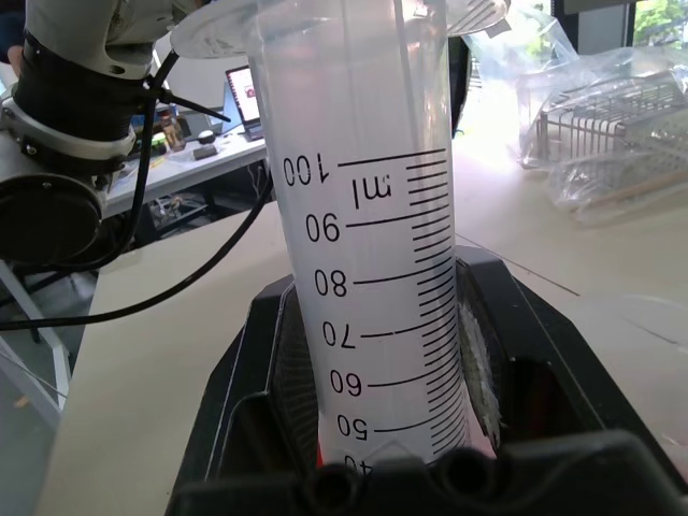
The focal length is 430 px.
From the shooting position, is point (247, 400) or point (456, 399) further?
point (456, 399)

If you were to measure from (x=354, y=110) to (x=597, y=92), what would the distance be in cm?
50.2

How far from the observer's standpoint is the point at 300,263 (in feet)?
0.251

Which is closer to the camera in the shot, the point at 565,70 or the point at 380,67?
the point at 380,67

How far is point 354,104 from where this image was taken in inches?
2.60

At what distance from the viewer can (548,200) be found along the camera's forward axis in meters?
0.482

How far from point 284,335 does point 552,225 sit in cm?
43.2

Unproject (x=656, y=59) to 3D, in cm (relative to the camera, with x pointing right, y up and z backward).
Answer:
(33.8, 21.2, -44.6)

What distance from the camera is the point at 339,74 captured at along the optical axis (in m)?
0.066

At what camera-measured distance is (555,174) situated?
448mm

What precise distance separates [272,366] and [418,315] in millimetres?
27

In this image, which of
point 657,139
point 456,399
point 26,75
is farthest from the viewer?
point 657,139

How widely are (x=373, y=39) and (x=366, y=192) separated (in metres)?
0.023

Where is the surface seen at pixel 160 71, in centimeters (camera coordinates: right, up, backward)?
(-9.4, 9.9, -22.3)

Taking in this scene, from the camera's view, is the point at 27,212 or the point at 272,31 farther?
the point at 27,212

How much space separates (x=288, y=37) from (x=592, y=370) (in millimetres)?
68

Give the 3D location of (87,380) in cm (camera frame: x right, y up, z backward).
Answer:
(-20.8, -10.1, -34.8)

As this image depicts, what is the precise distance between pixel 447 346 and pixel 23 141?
0.249 metres

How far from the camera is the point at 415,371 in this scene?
0.078 meters

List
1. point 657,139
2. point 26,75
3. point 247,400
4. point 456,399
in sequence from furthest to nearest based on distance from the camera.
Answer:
point 657,139 > point 26,75 > point 456,399 > point 247,400

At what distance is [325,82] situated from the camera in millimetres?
66

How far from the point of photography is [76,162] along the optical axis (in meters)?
0.231

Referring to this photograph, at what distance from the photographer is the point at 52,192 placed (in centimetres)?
23.2
